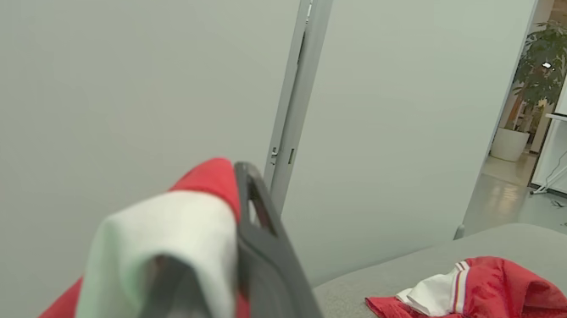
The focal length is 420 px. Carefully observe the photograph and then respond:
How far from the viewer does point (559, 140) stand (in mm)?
3908

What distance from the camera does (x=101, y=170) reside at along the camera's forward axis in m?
0.591

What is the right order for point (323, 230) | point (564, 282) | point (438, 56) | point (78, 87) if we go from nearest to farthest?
1. point (78, 87)
2. point (564, 282)
3. point (323, 230)
4. point (438, 56)

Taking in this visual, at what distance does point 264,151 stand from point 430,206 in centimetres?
76.7

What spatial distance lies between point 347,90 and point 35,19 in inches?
25.54

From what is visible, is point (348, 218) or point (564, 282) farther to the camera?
point (348, 218)

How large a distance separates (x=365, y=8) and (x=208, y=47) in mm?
397

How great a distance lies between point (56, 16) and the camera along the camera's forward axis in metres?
0.482

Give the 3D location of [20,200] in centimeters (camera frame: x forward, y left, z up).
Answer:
(51.9, 35.7, -5.7)

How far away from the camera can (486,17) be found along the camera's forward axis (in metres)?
1.258

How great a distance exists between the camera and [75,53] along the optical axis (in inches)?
20.18

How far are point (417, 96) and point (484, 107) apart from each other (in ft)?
1.349

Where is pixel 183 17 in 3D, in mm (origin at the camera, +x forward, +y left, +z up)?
(612, 150, 216)

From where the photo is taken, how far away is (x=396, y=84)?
105.9 centimetres

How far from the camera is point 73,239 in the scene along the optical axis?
592 mm

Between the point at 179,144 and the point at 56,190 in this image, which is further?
the point at 179,144

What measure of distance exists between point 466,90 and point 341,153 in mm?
538

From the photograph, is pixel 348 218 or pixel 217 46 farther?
pixel 348 218

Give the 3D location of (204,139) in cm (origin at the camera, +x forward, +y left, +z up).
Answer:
(71.2, 13.6, 3.5)

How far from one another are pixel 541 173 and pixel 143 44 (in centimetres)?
426.3

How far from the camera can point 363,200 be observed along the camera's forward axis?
3.678 ft

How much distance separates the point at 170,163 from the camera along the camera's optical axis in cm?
67.7

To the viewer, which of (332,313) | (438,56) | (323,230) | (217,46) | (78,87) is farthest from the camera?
(438,56)
